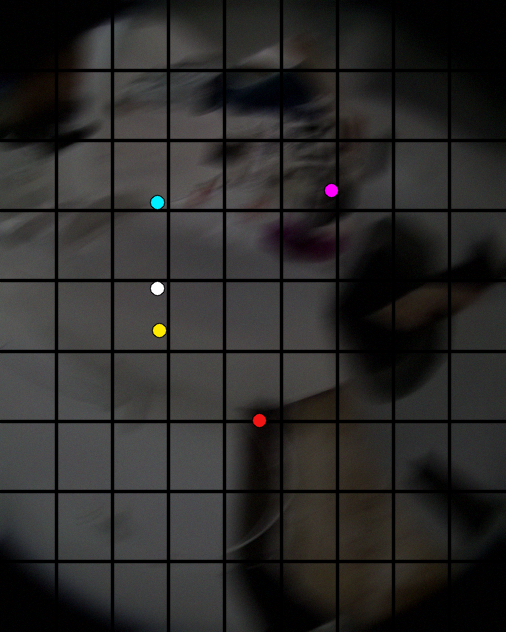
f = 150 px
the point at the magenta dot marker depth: 6.5 inches
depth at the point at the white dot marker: 4.5 inches
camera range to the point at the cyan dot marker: 9.2 inches
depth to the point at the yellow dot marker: 4.8 inches
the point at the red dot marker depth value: 11.9 inches
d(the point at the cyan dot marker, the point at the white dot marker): 10.6 inches
